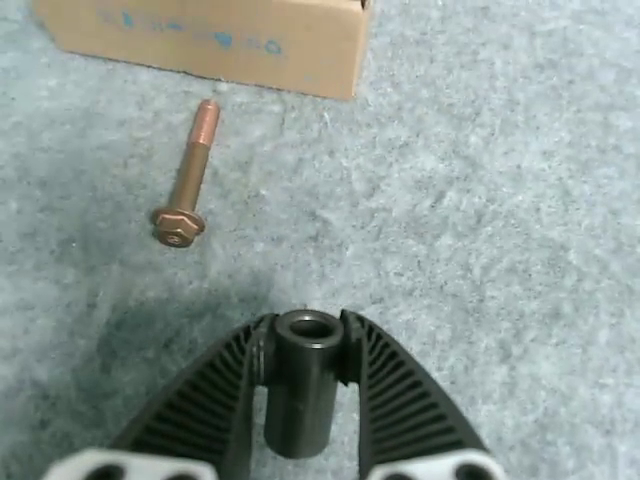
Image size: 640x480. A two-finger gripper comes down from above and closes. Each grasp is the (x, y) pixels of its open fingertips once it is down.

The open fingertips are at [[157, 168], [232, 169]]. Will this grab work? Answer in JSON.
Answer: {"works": true}

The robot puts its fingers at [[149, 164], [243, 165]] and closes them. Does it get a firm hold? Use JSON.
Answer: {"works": true}

